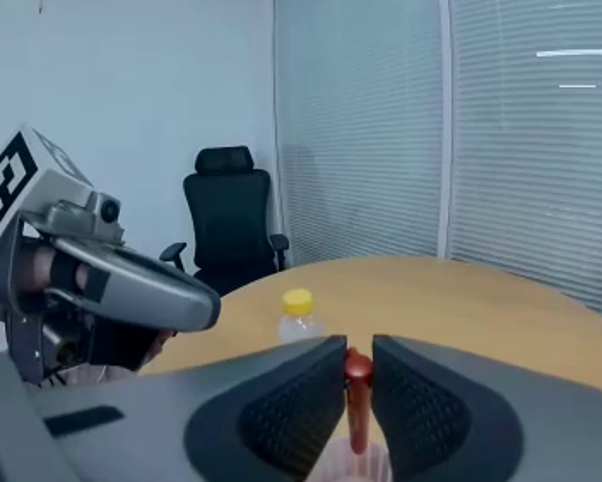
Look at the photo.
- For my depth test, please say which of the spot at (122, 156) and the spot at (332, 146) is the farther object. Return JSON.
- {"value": "spot at (122, 156)"}
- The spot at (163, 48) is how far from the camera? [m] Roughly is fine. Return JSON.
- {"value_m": 1.3}
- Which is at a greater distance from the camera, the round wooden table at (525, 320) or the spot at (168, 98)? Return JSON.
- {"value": "spot at (168, 98)"}
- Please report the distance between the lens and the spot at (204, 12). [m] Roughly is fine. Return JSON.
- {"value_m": 1.3}
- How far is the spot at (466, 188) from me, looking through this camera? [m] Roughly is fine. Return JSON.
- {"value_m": 0.7}
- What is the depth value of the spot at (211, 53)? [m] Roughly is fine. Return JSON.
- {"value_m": 1.4}
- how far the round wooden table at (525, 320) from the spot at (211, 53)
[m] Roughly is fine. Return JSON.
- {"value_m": 2.0}
